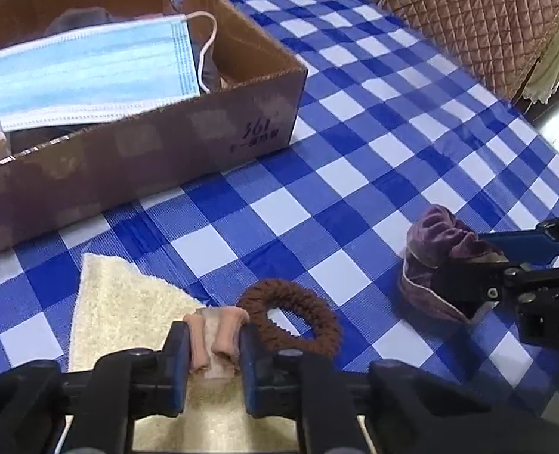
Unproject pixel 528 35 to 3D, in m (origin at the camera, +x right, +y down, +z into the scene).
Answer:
(0.534, -0.389, 0.760)

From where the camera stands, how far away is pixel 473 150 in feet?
1.139

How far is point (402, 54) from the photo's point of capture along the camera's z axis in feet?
1.382

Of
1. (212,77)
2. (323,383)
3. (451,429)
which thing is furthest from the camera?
(212,77)

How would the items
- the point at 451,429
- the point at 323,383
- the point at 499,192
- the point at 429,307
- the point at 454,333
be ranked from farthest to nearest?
the point at 499,192, the point at 454,333, the point at 429,307, the point at 323,383, the point at 451,429

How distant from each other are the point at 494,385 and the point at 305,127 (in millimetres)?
217

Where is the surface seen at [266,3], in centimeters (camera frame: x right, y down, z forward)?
(-0.7, -23.8, 43.3)

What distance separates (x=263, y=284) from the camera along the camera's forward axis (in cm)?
21.7

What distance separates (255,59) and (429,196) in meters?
0.153

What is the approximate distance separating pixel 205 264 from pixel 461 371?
157 millimetres

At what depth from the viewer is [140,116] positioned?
0.201 m

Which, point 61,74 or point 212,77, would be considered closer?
point 61,74

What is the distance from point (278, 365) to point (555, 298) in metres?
0.115

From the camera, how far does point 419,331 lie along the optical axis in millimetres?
239

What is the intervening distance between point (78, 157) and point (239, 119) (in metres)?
0.094

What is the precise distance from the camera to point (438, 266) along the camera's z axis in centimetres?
21.5

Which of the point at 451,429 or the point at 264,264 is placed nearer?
the point at 451,429

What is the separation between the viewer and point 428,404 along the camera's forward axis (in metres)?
0.084

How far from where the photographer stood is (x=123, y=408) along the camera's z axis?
0.240 ft

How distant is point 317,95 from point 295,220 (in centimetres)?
13.0

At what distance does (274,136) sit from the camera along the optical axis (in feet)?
0.923

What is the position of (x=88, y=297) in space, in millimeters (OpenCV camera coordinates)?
(-90, 34, 196)

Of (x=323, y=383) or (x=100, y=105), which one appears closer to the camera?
(x=323, y=383)
